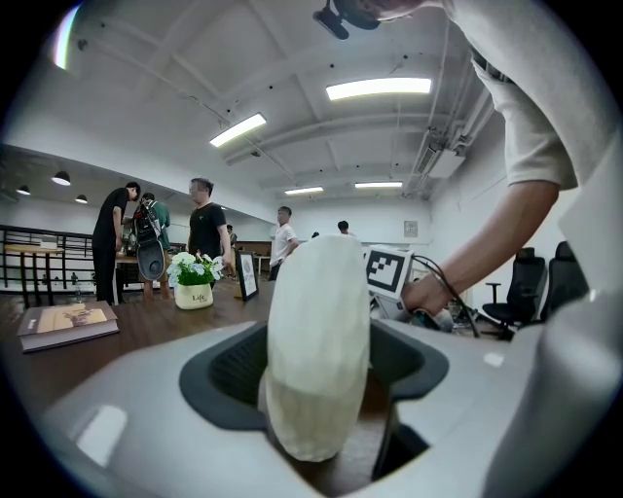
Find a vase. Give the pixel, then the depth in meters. column 316, row 320, 0.06 m
